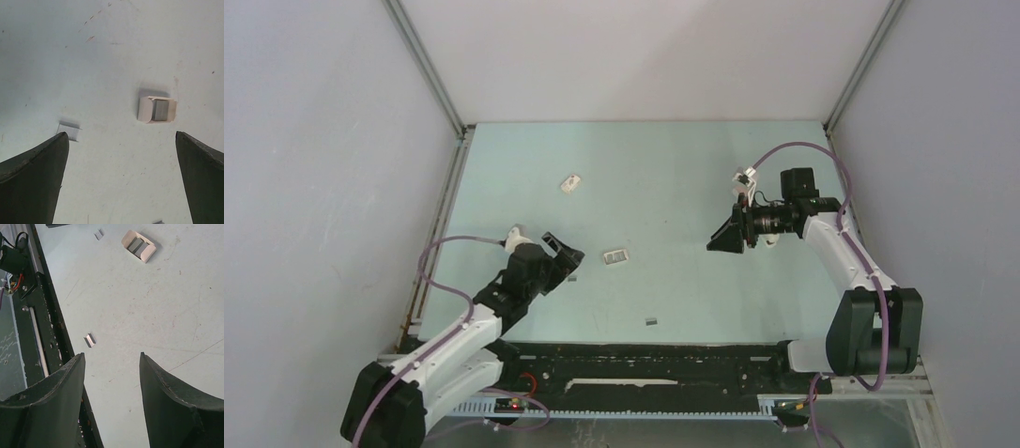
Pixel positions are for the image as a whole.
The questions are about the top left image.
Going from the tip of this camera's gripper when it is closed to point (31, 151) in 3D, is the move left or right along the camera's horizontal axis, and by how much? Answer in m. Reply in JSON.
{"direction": "left", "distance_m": 0.050}

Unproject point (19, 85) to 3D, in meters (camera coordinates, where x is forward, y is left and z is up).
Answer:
(0.163, 0.073, 0.021)

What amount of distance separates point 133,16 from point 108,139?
14.1 centimetres

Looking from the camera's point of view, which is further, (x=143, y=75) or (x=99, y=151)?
(x=143, y=75)

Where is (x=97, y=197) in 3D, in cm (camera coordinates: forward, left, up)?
(22.8, 1.6, -9.7)

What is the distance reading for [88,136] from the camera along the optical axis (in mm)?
210

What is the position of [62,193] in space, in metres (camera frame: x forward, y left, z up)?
(0.199, 0.048, -0.080)

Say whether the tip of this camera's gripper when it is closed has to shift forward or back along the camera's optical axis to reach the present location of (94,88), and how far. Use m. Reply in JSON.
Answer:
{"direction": "forward", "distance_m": 0.057}

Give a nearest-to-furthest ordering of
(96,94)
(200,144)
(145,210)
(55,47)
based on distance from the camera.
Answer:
(200,144), (55,47), (96,94), (145,210)

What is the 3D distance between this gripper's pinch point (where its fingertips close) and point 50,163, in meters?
0.055

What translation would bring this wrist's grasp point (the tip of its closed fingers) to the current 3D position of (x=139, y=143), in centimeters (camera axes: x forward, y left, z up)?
(10.9, -2.8, -2.3)

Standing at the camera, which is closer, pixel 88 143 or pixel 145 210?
pixel 88 143

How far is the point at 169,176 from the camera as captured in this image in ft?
1.023

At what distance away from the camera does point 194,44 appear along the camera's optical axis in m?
0.308

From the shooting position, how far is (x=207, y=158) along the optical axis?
3.57 inches

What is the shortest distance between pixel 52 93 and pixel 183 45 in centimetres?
20.8

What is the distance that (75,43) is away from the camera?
0.613 ft

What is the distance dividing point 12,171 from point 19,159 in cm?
1.6

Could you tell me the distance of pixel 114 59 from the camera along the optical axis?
21.6 cm

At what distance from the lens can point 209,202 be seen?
3.46 inches

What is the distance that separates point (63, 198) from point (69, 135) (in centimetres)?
6.3

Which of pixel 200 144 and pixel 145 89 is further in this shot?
pixel 145 89

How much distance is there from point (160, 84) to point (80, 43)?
12.7cm

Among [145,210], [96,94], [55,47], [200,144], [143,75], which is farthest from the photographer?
[145,210]

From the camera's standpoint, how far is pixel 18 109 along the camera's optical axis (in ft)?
0.539

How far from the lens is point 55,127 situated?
0.186 m

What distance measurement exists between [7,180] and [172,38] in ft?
0.864
